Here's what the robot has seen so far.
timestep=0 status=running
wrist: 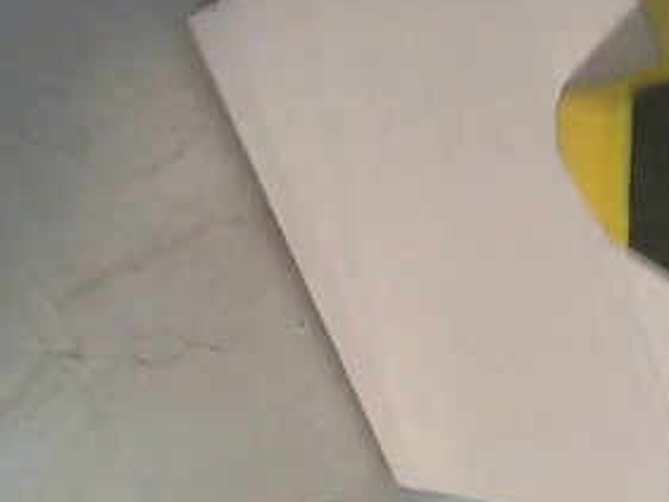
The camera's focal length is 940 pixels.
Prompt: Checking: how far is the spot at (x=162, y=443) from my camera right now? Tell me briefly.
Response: The camera is 33.1 centimeters from the spot at (x=162, y=443).

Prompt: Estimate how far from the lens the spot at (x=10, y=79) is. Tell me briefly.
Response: It's roughly 31.7 centimeters from the lens.

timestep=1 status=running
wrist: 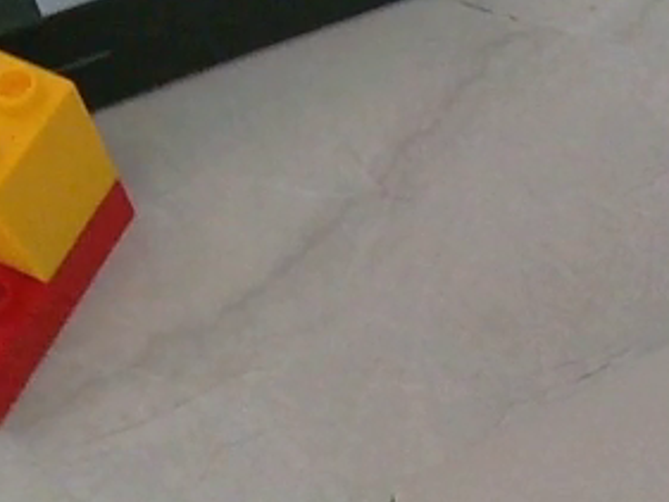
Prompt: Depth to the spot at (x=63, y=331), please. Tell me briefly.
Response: 23.6 centimeters, roughly.

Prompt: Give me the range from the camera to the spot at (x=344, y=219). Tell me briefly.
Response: Roughly 24.7 centimeters.

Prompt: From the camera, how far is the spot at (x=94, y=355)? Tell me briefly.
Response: Estimated at 23.3 centimeters.

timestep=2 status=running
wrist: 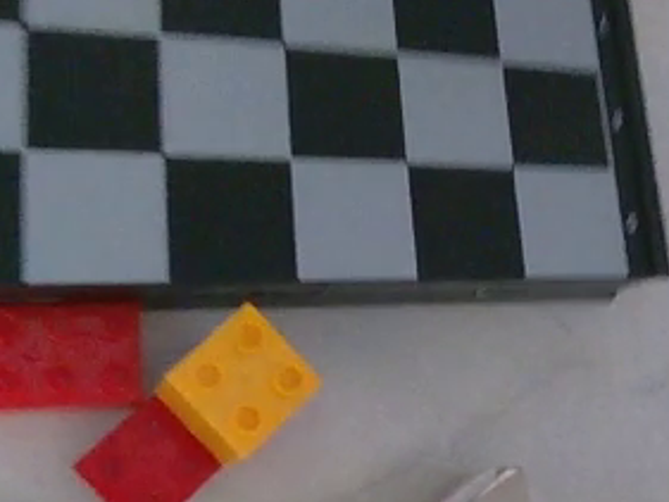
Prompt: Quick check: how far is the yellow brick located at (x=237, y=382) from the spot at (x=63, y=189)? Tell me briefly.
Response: Around 7.8 centimeters, point to point.

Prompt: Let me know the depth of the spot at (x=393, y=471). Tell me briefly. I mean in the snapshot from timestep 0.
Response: Somewhere near 37.7 centimeters.

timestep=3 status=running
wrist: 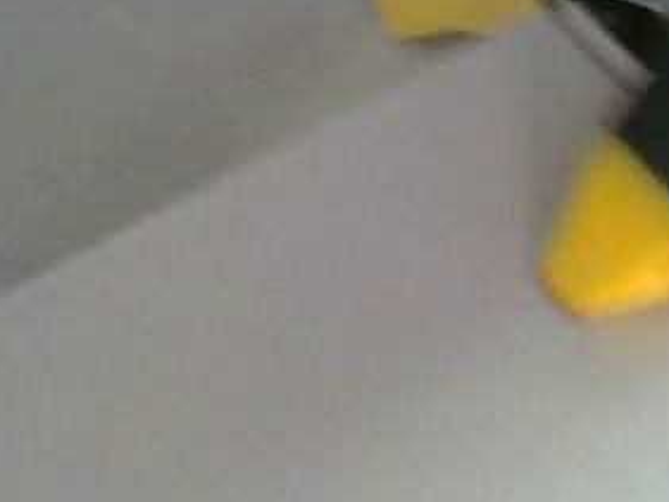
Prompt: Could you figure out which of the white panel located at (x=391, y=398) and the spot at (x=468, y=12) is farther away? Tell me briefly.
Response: The spot at (x=468, y=12) is further.

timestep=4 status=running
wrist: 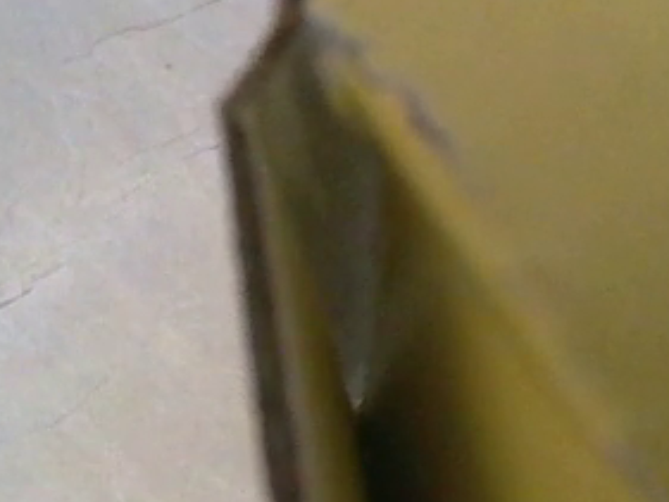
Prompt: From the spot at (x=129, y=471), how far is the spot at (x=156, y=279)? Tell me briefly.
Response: It comes to 4.3 centimeters.

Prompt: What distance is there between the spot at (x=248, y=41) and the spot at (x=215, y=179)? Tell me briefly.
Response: Close to 3.6 centimeters.

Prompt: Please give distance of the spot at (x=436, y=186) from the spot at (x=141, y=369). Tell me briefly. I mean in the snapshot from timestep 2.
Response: The distance is about 11.2 centimeters.

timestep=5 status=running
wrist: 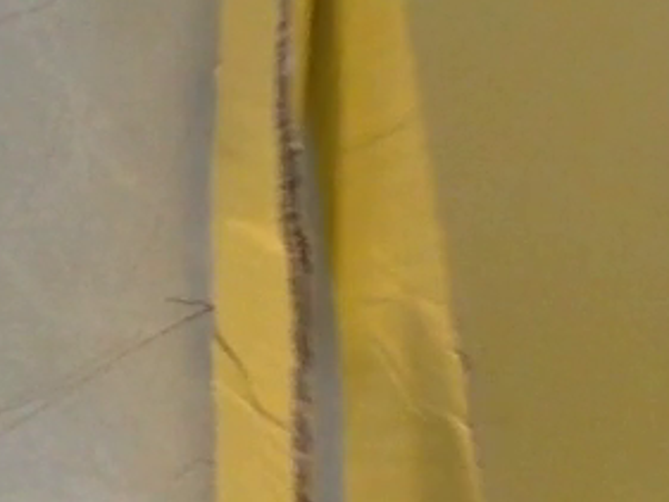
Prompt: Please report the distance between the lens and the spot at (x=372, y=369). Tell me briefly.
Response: Its depth is about 12.8 centimeters.

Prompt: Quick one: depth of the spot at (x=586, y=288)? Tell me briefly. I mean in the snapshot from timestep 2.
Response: The camera is 33.7 centimeters from the spot at (x=586, y=288).

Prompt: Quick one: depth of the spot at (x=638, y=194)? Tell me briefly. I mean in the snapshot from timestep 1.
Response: Estimated at 24.7 centimeters.

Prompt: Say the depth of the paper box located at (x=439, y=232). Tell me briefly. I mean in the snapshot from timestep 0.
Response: The camera is 27.8 centimeters from the paper box located at (x=439, y=232).

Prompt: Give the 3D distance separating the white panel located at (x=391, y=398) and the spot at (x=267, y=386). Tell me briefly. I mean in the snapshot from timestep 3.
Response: Estimated: 2.8 centimeters.

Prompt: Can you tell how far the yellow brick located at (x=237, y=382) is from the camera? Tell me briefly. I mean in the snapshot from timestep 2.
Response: Depth: 26.4 centimeters.

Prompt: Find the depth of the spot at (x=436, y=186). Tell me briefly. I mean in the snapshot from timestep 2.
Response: Approximately 31.5 centimeters.

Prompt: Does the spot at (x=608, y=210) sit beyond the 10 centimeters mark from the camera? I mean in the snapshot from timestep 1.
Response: yep

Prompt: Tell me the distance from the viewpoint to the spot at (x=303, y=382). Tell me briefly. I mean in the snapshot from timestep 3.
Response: Depth: 21.0 centimeters.

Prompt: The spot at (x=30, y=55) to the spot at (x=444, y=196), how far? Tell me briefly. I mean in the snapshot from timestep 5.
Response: 6.3 centimeters or so.

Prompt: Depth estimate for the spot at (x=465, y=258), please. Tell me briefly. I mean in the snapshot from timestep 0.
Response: Its depth is about 27.4 centimeters.

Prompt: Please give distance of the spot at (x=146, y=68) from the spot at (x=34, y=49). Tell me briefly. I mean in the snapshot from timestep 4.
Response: ~2.4 centimeters

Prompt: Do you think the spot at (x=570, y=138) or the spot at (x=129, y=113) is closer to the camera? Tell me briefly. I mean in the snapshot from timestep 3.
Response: The nearer one is the spot at (x=570, y=138).

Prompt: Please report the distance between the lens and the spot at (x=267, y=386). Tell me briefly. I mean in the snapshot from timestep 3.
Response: It's 21.0 centimeters away.

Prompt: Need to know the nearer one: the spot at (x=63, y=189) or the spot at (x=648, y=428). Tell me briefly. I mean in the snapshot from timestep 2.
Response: the spot at (x=63, y=189)

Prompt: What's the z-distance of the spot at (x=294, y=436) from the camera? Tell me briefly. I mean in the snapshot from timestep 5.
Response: The depth is 13.2 centimeters.

